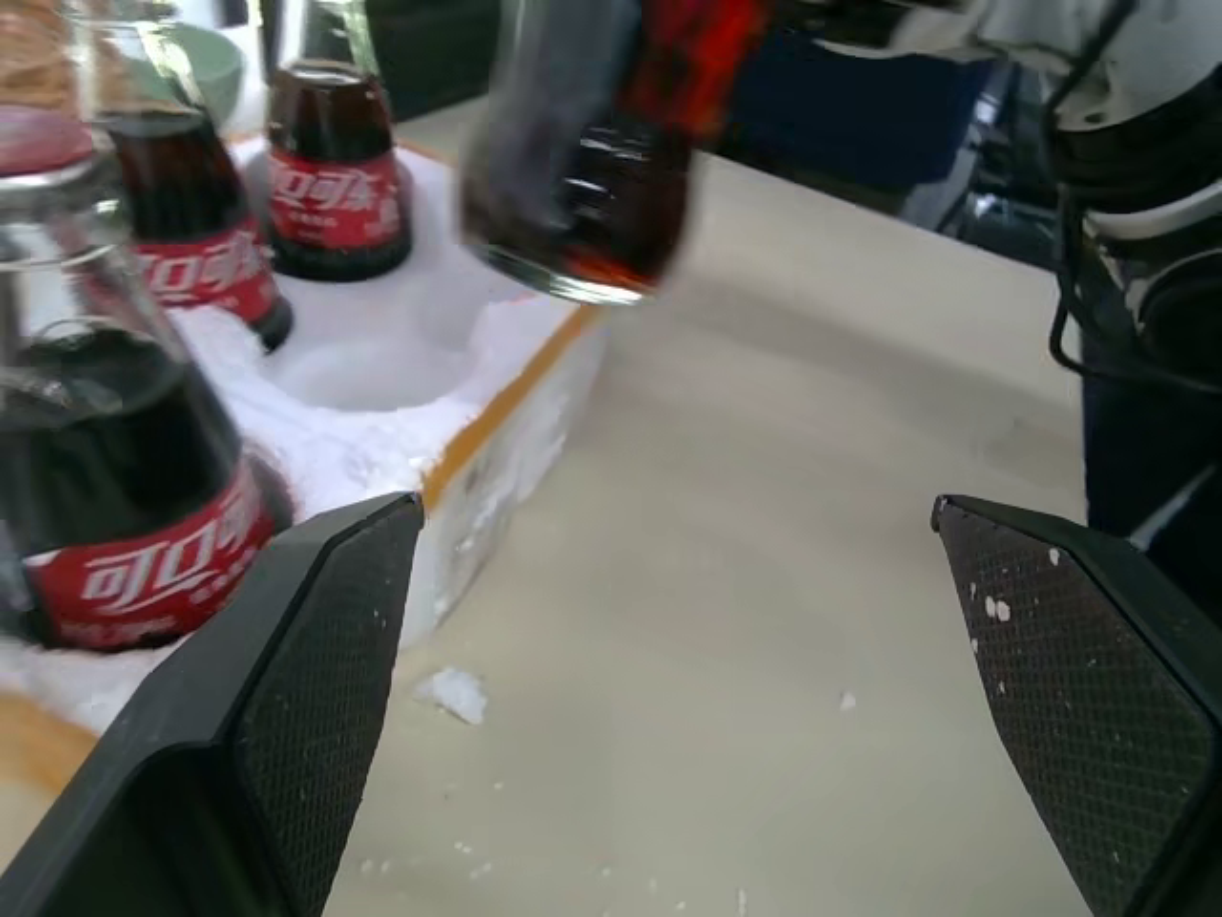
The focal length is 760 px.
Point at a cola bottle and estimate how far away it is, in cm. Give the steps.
Location: (340, 186)
Opposite edges: (270, 141), (392, 141)
Size in pixels = 392 - 270 = 122 px
True size ≈ 4.4 cm
Distance = focal length × true size / size in pixels = 760 × 4.4 / 122 = 27.4 cm
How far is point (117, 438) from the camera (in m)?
0.141
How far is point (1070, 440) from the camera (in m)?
0.435
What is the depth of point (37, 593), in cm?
15.0
